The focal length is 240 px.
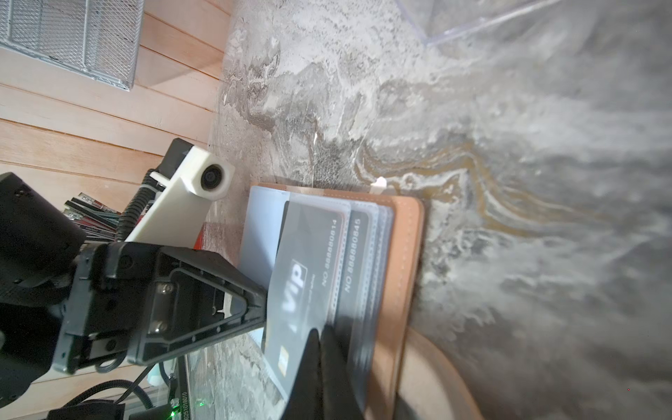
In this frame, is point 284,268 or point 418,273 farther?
point 284,268

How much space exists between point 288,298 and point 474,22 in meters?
0.13

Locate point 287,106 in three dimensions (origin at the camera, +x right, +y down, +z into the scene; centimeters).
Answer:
(-2.7, -7.5, 18.9)

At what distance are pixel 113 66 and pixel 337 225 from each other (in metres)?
0.45

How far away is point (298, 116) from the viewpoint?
17.1 centimetres

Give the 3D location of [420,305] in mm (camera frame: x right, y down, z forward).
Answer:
(34, 31, 79)

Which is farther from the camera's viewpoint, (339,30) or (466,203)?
(339,30)

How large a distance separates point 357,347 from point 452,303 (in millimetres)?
37

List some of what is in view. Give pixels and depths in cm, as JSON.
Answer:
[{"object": "black Vip card", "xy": [301, 276], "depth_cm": 11.6}]

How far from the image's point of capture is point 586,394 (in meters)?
0.05

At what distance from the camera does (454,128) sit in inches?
3.05

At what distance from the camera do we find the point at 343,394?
0.201ft

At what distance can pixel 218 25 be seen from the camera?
0.51 m

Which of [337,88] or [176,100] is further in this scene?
[176,100]

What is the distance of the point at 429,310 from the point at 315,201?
65mm

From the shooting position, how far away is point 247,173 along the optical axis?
249mm

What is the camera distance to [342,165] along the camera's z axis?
0.403 ft

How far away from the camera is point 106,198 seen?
1.579 ft
